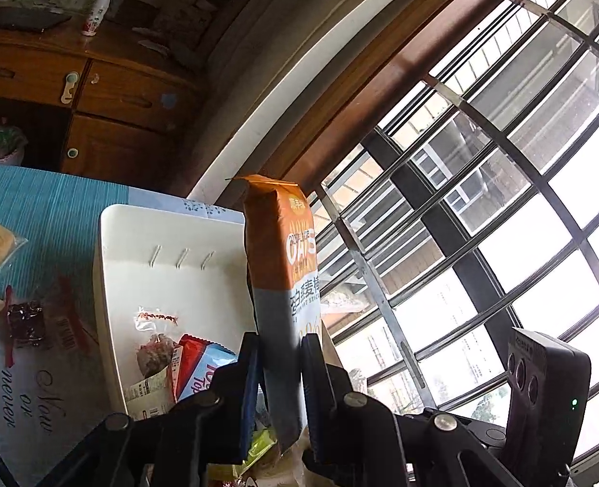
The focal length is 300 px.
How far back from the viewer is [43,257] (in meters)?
0.236

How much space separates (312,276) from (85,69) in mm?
768

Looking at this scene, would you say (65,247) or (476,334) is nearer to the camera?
(65,247)

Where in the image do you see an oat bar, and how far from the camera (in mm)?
(285, 279), 100 mm

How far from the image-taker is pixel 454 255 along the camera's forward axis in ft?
1.596

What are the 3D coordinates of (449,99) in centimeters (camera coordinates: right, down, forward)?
(31.2, -30.1, 50.6)

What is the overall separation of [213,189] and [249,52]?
366mm

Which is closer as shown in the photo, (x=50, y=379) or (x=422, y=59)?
(x=50, y=379)

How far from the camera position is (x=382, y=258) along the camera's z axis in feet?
1.949

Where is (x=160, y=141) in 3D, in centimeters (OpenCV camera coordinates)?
(-39.3, -30.4, 75.8)

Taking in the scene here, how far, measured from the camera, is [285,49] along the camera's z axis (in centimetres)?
50.7

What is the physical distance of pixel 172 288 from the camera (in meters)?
0.335

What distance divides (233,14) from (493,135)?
0.832m

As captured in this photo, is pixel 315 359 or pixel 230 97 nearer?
pixel 315 359

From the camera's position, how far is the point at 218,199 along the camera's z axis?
79.9 cm

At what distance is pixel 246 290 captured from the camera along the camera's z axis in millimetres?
416

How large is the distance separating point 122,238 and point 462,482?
1.105 ft

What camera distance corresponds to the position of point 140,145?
2.405ft
